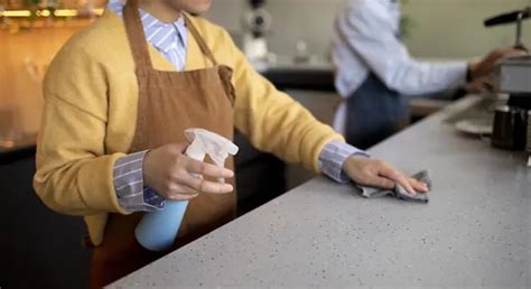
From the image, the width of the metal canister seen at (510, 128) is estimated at 95 mm.
